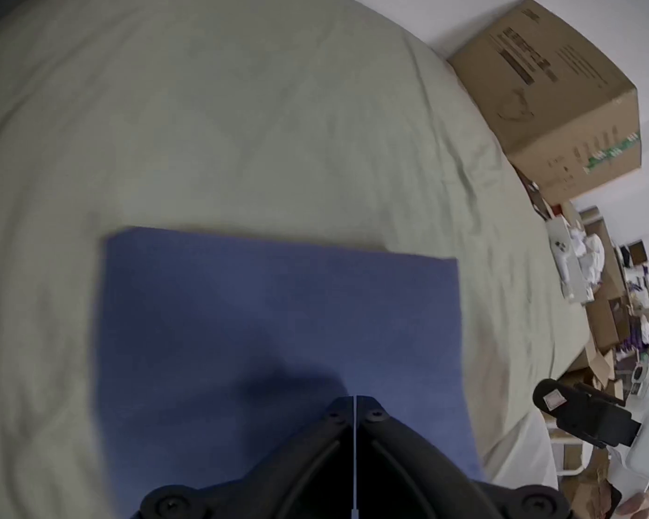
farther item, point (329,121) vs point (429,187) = point (429,187)
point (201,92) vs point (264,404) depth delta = 5.9 centimetres
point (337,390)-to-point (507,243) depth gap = 22.1 centimetres
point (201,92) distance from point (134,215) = 12.3 centimetres
